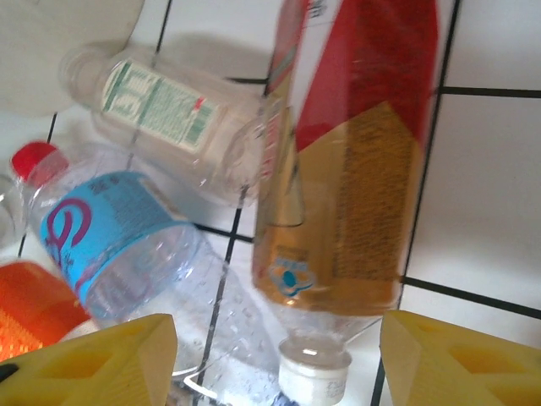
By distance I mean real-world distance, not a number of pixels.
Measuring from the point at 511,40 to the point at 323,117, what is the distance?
0.119m

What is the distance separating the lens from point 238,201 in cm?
18.6

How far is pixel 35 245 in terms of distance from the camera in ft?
0.910

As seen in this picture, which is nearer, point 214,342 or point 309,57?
point 309,57

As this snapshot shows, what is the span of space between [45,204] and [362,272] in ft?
0.524

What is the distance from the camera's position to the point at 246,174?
0.173 metres

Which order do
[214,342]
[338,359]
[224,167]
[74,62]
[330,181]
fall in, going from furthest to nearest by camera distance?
[74,62], [214,342], [224,167], [338,359], [330,181]

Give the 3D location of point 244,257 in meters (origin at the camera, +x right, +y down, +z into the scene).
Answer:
(-0.015, 0.031, 0.203)

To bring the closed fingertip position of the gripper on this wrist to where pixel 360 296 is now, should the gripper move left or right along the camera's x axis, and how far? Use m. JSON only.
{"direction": "right", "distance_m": 0.031}

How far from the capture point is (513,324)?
0.148 metres

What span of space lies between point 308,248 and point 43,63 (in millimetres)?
239

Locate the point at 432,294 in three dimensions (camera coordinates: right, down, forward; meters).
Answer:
(0.079, 0.043, 0.162)

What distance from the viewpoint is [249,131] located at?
160 millimetres

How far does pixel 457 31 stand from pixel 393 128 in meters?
0.095

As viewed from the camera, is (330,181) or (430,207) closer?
(330,181)

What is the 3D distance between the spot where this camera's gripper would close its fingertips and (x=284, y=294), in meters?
0.033

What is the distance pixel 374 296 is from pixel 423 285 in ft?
0.183

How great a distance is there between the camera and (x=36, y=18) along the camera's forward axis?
21.1cm

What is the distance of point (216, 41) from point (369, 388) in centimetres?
23.5

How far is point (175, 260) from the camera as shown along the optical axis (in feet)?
0.539

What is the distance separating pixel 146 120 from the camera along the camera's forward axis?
0.554 feet

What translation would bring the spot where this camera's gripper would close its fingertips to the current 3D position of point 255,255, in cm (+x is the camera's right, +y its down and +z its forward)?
(-0.8, -1.3, 4.9)

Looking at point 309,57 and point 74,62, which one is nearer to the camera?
point 309,57

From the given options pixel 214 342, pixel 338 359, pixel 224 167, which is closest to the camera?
pixel 338 359

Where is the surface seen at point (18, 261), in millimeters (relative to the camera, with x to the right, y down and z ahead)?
(-173, 38, 227)

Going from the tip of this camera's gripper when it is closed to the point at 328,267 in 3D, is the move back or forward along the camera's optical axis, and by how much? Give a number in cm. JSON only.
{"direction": "forward", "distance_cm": 2.6}

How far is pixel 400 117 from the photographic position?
123 mm
